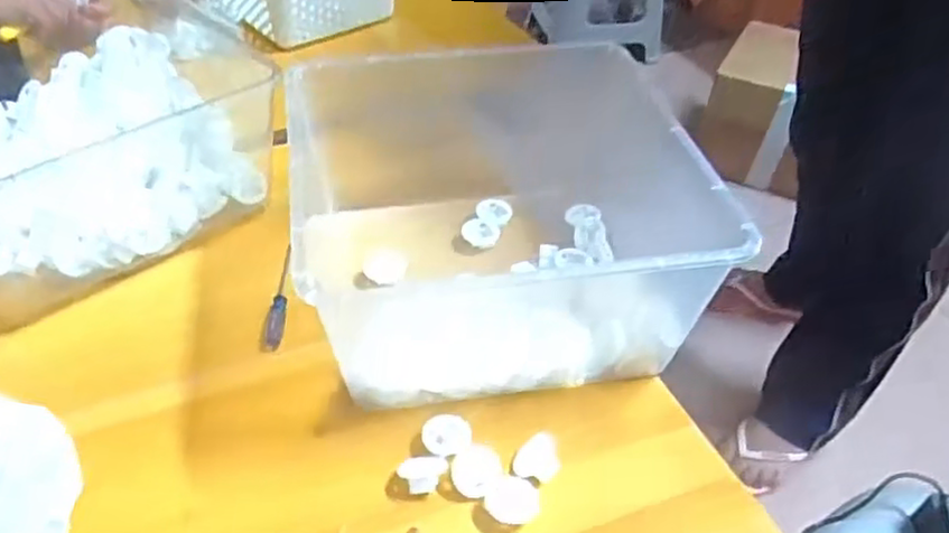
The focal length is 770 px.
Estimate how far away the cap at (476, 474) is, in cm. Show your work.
Edge pixels: (476, 443), (476, 498)
Real size ~ 3.8 cm
Apparent size = 498 - 443 = 55 px
Distance = focal length * real size / apparent size = 770 * 3.8 / 55 = 53.2 cm
